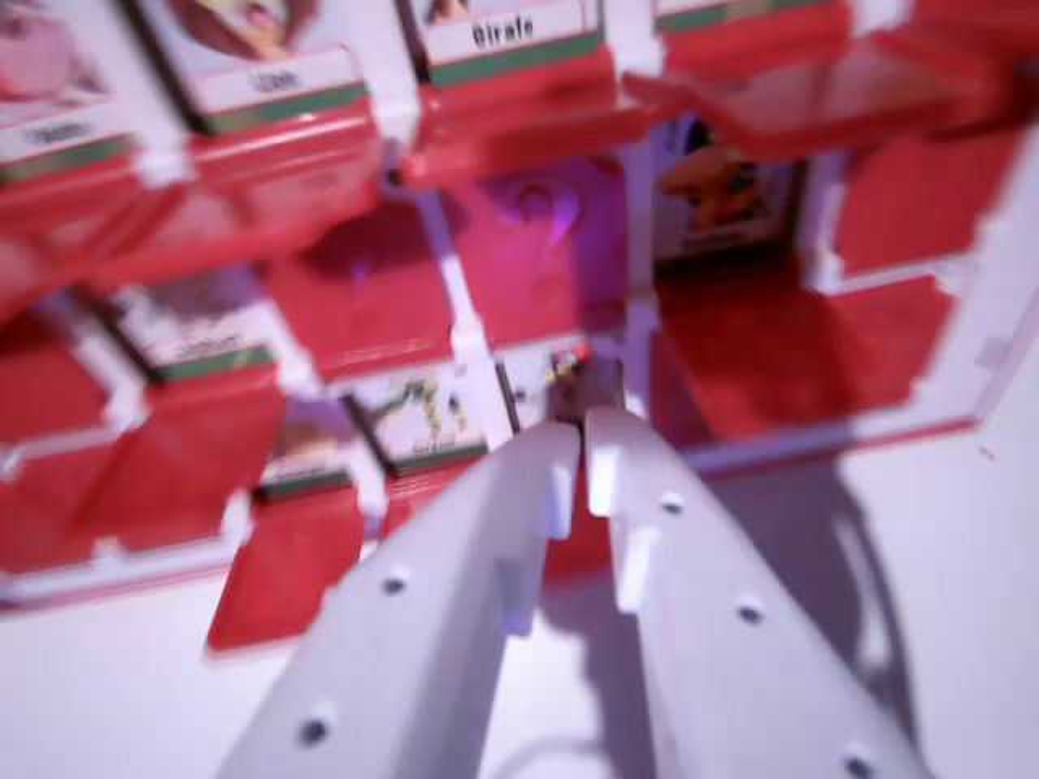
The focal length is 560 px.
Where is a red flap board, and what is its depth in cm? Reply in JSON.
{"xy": [304, 544], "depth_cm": 12.2}
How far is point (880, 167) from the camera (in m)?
0.09
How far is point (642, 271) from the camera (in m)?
0.10
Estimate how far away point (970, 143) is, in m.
0.09
